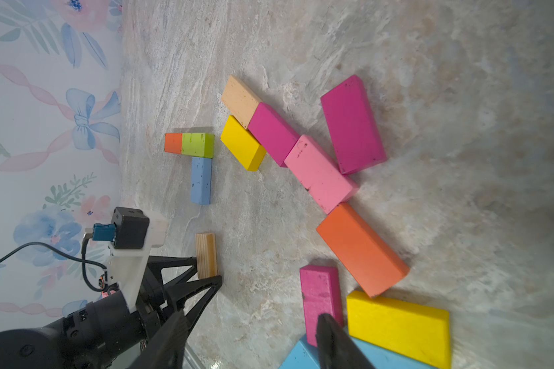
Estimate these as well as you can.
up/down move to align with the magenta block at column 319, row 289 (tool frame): down: 2 inches
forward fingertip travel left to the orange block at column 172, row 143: 11 inches
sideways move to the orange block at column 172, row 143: left: 5 inches
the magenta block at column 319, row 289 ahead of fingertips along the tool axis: 3 inches
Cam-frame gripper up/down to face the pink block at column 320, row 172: up
